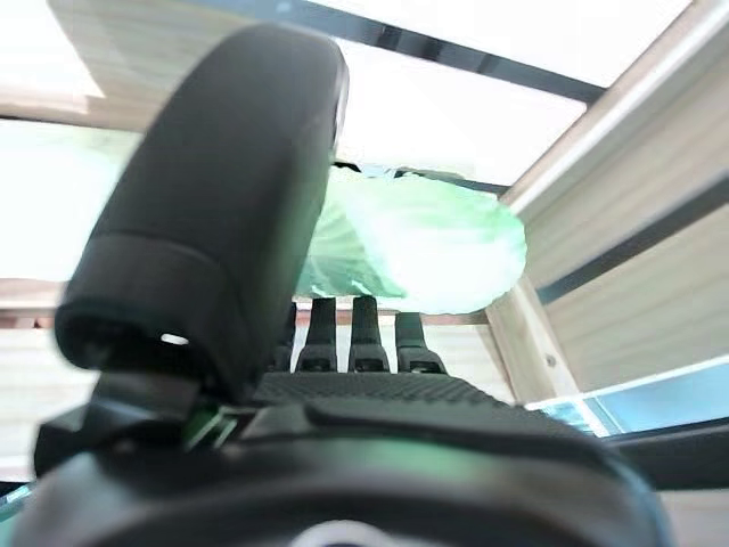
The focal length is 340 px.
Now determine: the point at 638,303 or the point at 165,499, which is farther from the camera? point at 638,303
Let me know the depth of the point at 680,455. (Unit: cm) 19.8
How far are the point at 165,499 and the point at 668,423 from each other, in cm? 28.2
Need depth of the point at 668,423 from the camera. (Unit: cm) 20.5
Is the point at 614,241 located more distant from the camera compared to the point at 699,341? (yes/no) yes
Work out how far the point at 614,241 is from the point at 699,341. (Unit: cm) 6.3
